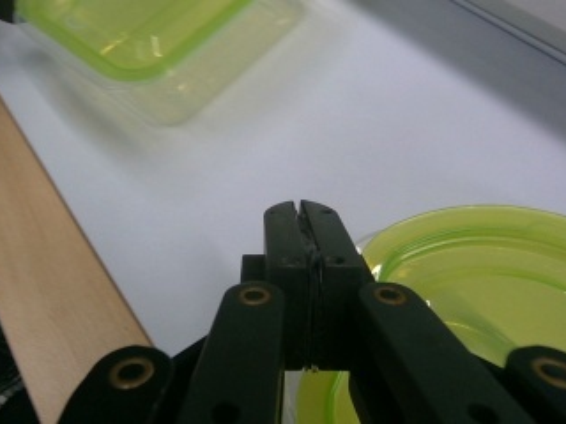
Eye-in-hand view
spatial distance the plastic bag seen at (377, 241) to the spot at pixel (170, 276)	Plastic bag not found
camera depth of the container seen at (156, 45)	23 cm
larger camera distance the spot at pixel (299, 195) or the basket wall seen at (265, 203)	Not in this picture
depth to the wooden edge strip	20 cm
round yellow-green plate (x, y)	(501, 292)
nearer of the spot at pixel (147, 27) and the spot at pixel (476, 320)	The spot at pixel (476, 320)
